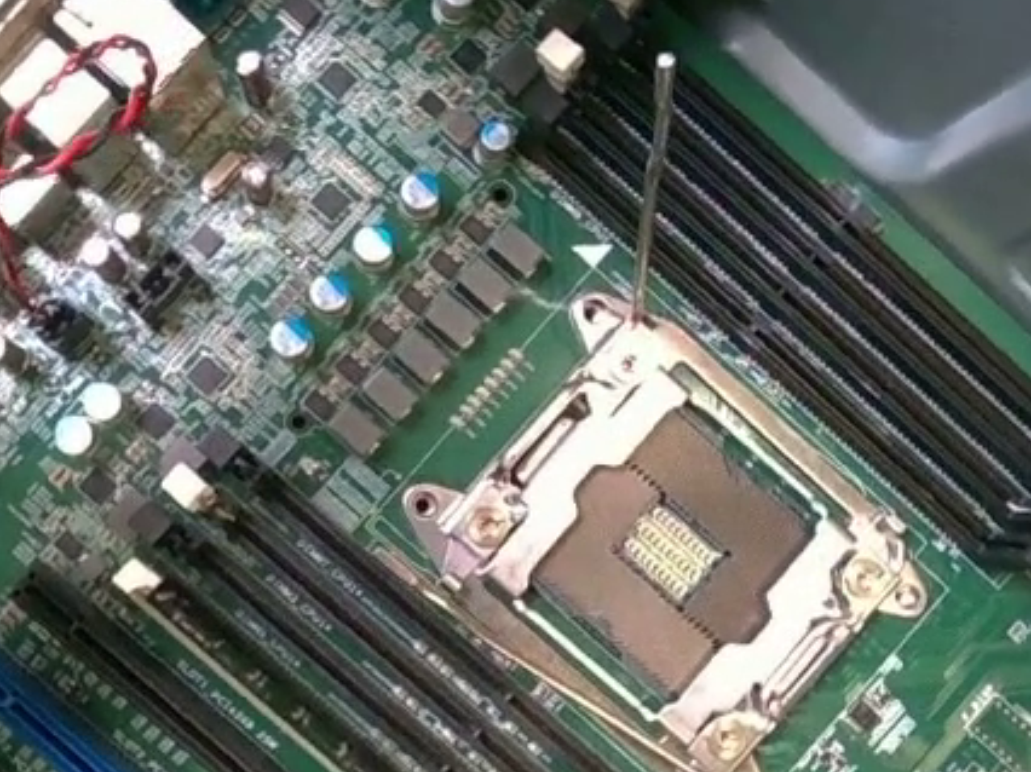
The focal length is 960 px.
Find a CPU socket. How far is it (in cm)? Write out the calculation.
Position in the image: (676, 540)
Edge pixels: (525, 432), (811, 681)
Size in the image = √((811 − 525)² + (681 − 432)²) = 379 px
True size ≈ 8.3 cm
Distance = focal length × true size ÷ size in the image = 960 × 8.3 ÷ 379 = 21.0 cm
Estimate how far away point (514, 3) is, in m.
0.209
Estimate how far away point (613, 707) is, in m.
0.209
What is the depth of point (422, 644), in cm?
20.7
